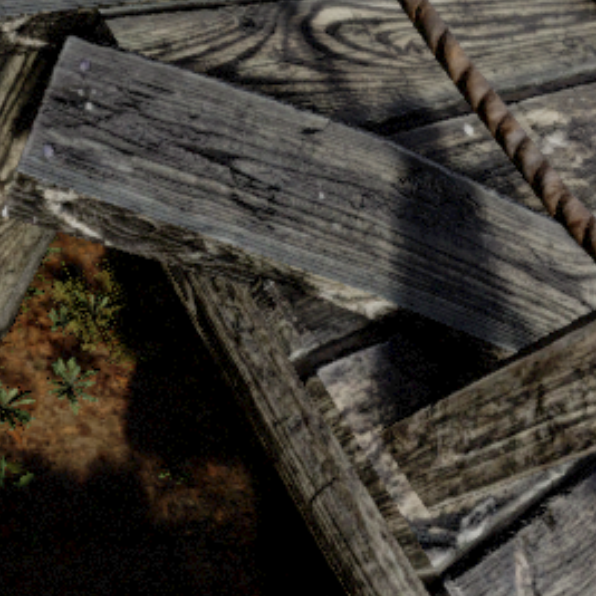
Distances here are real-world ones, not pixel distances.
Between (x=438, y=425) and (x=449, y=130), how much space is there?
43.0 inches

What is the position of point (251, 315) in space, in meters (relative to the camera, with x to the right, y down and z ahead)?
(-0.13, 0.04, 1.74)

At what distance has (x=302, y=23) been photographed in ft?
7.19

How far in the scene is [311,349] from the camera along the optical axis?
1.66 m

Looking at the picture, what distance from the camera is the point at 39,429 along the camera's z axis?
3519 mm

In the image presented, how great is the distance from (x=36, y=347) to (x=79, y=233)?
2.44m

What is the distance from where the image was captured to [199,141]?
5.51ft

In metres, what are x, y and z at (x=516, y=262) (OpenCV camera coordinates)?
(0.54, -0.09, 2.03)

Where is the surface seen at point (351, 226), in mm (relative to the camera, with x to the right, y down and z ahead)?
(110, -171, 1780)

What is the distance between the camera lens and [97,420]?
3.72m

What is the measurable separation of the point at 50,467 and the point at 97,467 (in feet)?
0.82

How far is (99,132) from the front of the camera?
1.57 meters

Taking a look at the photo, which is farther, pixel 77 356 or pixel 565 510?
pixel 77 356

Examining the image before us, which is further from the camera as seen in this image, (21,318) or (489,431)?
(21,318)

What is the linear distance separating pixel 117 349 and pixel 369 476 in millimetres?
2557

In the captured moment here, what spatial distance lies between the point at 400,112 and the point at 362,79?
0.15 meters

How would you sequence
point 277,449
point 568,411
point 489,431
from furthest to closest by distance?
point 277,449 → point 489,431 → point 568,411

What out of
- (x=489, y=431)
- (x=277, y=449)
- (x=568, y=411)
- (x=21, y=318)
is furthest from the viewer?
(x=21, y=318)

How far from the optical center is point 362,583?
169cm

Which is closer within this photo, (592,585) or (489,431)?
(489,431)

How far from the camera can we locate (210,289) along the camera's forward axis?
1.76 metres

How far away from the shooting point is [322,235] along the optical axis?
5.66ft

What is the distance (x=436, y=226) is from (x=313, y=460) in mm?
677
